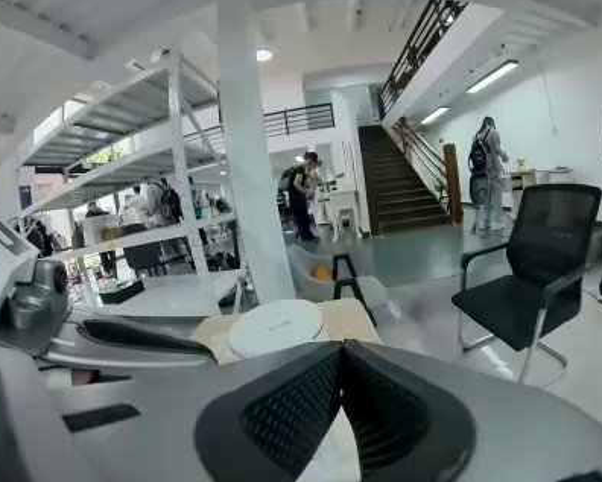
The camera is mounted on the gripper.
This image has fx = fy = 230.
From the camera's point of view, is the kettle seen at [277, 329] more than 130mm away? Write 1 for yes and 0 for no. 1
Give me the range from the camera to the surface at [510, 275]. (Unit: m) Around 0.967m.
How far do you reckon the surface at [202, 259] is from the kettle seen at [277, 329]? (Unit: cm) Looks like 91.9cm.
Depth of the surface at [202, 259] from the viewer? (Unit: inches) 43.2in from the camera.
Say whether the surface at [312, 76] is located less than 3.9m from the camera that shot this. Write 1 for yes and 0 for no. 0
